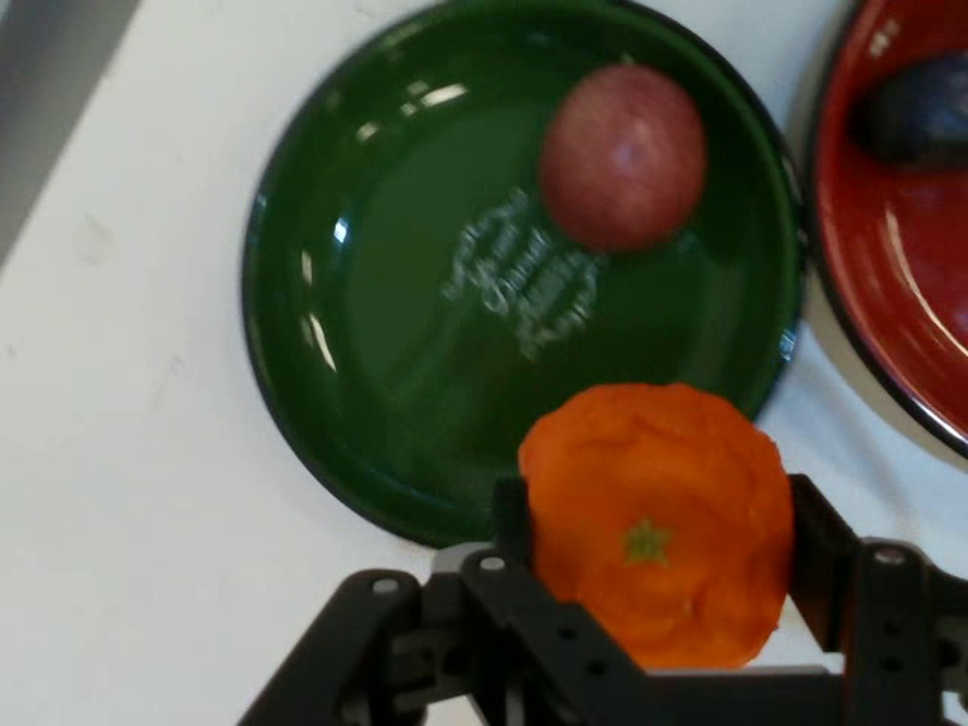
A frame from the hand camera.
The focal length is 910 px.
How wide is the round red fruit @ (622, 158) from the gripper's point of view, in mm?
59 mm
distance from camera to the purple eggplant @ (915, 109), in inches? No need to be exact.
12 in
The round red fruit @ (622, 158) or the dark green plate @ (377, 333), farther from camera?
the dark green plate
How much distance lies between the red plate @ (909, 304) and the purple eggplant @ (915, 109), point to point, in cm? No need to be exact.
7 cm
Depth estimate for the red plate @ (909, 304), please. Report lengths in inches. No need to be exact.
13 in
